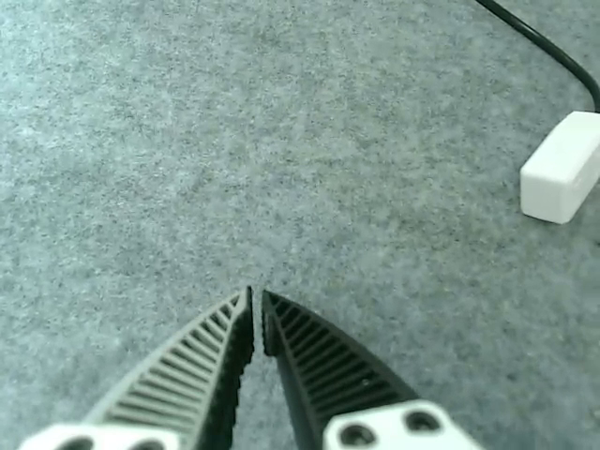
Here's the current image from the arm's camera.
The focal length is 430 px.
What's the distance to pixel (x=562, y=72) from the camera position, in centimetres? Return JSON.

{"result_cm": 21.3}

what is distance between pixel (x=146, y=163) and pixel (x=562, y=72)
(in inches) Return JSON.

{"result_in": 8.2}

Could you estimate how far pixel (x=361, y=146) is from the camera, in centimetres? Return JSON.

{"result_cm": 19.7}

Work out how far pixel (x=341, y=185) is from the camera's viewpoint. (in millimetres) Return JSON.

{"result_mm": 191}

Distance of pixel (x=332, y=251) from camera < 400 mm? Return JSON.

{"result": true}

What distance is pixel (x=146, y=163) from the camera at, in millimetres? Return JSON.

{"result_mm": 190}

